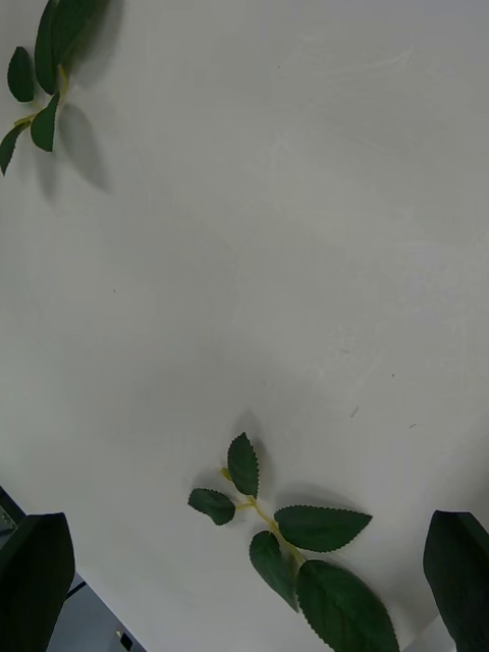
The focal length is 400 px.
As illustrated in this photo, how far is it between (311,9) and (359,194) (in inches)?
3.48

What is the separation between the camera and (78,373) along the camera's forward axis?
13.21 inches

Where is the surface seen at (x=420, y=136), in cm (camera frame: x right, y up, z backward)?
(7.8, 8.3, -17.2)

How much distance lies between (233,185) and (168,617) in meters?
0.35

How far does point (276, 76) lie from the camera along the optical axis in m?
0.20

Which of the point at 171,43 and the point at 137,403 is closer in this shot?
the point at 171,43

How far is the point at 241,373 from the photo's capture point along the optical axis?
246 millimetres

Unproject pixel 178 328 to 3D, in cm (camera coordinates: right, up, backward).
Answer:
(-4.0, -0.1, -26.7)

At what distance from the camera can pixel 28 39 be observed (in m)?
0.29

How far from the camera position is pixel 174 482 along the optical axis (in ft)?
0.98

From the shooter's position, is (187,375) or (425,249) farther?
(187,375)

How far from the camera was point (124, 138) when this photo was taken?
0.26 m

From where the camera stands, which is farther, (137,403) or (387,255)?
(137,403)

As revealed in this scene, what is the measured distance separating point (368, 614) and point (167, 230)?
0.26m

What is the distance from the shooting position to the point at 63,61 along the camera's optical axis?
263 mm

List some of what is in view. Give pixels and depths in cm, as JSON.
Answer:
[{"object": "leaf sprig", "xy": [286, 536], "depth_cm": 24.5}]

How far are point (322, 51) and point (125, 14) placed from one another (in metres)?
0.14

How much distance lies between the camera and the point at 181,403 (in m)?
0.28
